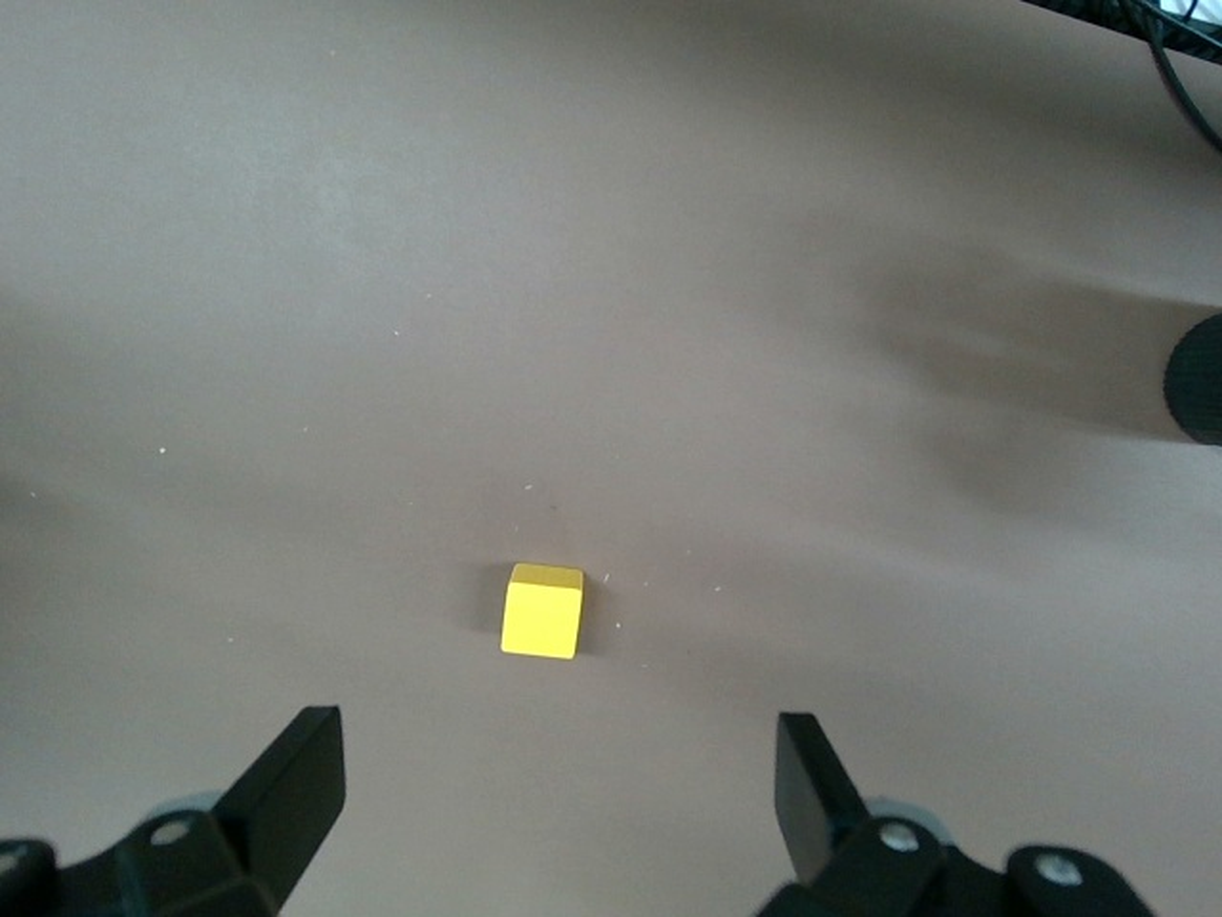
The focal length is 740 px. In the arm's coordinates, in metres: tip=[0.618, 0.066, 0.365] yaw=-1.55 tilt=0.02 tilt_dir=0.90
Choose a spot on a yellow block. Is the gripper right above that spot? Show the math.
Yellow block: at (543, 612)
Going straight down, the gripper lands at: (603, 490)
Gap right in the image ≈ -0.042 m
Gap up in the image ≈ -0.075 m
Image right, in the arm's axes = (cos(yaw), sin(yaw)) = (cos(-1.55), sin(-1.55)) = (0.021, -1.000)
Image up, in the arm's axes = (-sin(yaw), cos(yaw)) = (1.000, 0.021)
Move = gap right * image right + gap up * image up = -0.042 * (0.021, -1.000) + (-0.075) * (1.000, 0.021) = (-0.076, 0.040) m
New position = tip + move = (0.618, 0.066) + (-0.076, 0.040) = (0.542, 0.106) m
Distance to move = sqrt((-0.076)^2 + 0.040^2) = 0.086 m
Lined up (within 0.02 m)? 0.086 >= 0.02, so no
